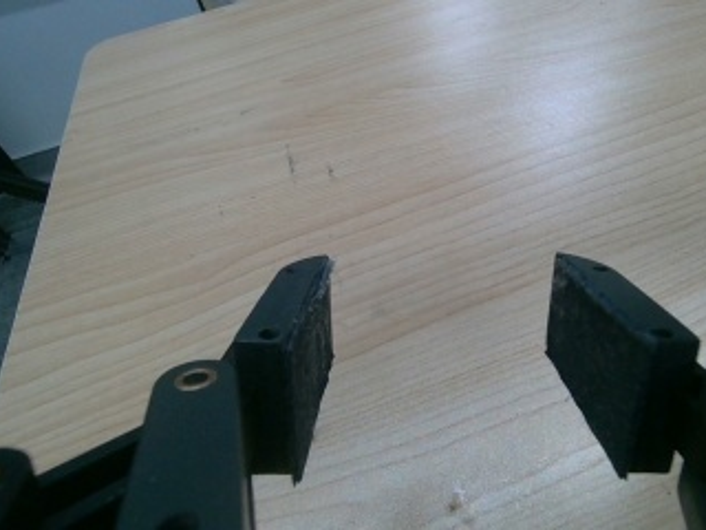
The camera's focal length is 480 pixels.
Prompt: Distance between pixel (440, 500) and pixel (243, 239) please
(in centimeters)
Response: 15.6 cm

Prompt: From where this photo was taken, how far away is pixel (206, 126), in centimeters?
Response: 33.0 cm

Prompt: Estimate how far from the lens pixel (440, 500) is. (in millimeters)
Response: 150 mm

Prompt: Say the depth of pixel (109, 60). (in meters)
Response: 0.436 m

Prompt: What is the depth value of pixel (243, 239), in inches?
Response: 9.8 in

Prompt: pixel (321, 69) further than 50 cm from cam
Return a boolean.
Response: false

